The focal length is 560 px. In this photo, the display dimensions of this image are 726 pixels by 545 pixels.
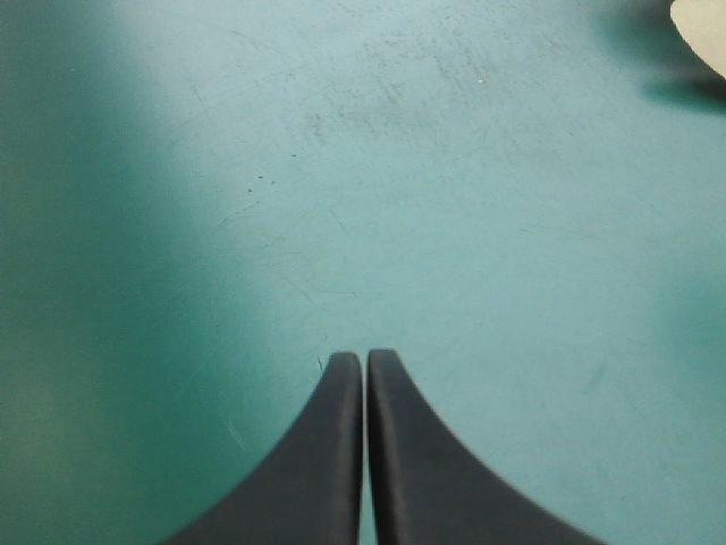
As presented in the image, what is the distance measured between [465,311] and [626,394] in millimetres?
89

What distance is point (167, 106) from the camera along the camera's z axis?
1.447 ft

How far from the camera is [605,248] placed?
0.338 metres

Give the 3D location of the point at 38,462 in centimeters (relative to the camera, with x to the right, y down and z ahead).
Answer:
(-15.8, 10.7, 27.9)

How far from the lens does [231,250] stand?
13.88 inches

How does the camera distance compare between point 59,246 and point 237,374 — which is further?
point 59,246

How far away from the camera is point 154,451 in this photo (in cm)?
27.9

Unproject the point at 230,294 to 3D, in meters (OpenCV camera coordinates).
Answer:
(-0.076, 0.030, 0.333)

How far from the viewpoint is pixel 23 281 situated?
0.346m

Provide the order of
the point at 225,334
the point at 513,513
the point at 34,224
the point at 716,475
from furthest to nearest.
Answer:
1. the point at 34,224
2. the point at 225,334
3. the point at 716,475
4. the point at 513,513

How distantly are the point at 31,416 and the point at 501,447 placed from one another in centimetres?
23.9

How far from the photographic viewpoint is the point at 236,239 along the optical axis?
35.8 cm

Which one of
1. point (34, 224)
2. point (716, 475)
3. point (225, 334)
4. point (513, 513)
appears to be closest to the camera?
point (513, 513)

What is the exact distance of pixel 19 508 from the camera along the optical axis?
26.6cm

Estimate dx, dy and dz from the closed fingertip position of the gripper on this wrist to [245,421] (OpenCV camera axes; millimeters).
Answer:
(-59, 58, 166)

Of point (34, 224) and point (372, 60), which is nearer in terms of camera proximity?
point (34, 224)

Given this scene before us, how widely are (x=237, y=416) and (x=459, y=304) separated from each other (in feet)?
0.443

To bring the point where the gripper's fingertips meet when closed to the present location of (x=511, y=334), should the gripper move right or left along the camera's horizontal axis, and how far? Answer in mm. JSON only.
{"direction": "right", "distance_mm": 82}

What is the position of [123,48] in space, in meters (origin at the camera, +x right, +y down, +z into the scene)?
(-0.203, -0.170, 0.490)

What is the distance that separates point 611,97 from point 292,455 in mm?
418

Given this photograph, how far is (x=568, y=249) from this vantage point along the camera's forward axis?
0.339 m

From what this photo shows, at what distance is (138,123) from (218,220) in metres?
0.125

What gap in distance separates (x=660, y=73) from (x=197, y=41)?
37.7 cm

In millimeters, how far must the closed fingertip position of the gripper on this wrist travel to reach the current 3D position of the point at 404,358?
186

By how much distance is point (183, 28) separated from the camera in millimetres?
504

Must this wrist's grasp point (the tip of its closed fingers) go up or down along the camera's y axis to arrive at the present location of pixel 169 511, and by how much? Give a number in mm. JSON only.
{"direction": "down", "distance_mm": 92}

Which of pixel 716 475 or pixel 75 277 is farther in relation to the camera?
pixel 75 277
